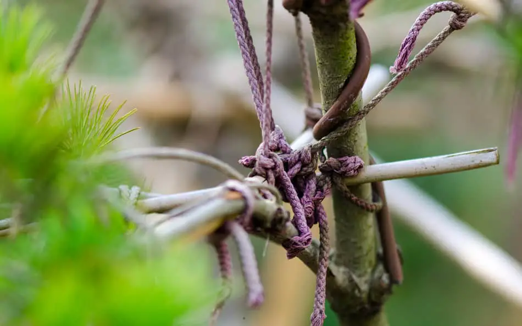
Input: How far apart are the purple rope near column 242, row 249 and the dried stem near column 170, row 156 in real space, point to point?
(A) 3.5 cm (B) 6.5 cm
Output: A
